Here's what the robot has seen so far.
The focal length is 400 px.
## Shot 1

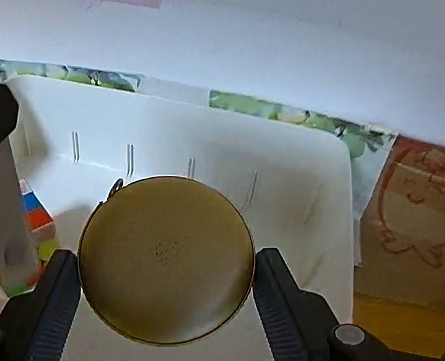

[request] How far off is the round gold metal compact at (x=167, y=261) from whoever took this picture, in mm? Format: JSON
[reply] {"result_mm": 111}
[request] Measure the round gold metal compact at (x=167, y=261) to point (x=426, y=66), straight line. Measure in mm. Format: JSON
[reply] {"result_mm": 254}
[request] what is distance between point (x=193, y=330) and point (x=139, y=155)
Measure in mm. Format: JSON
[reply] {"result_mm": 272}
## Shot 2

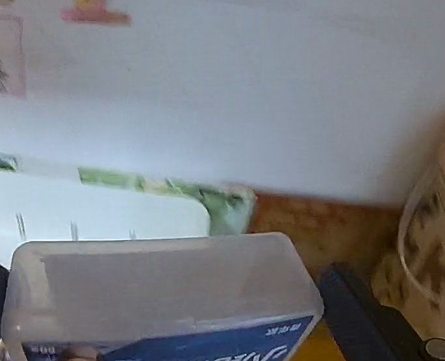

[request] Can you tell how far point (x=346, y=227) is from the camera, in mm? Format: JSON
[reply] {"result_mm": 389}
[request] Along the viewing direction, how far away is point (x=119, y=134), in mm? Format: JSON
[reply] {"result_mm": 315}
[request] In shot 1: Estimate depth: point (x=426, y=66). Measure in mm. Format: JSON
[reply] {"result_mm": 267}
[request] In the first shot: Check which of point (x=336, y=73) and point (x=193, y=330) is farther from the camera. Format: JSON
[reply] {"result": "point (x=336, y=73)"}
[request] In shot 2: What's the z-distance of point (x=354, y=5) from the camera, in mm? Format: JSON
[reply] {"result_mm": 252}
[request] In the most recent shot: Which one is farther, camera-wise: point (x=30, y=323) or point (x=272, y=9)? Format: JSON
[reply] {"result": "point (x=272, y=9)"}
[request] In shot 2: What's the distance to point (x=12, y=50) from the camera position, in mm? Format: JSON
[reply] {"result_mm": 264}
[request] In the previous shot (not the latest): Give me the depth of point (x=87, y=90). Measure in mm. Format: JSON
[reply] {"result_mm": 332}
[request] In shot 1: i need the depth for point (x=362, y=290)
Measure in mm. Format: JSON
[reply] {"result_mm": 304}
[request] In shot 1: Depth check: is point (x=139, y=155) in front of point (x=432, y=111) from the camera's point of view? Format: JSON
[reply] {"result": false}
